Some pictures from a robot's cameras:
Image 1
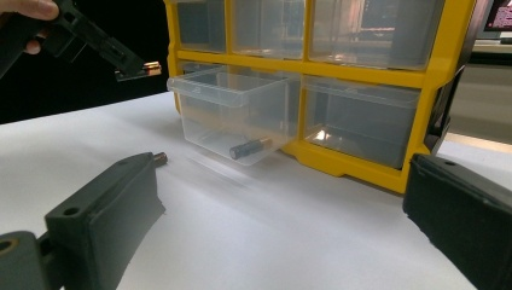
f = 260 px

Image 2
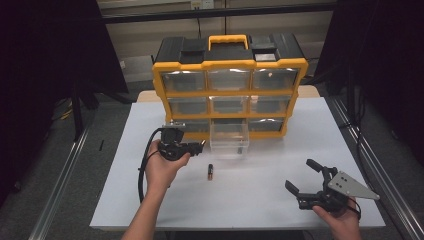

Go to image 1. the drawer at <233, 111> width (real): 0.139 m
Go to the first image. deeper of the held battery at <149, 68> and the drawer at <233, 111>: The held battery
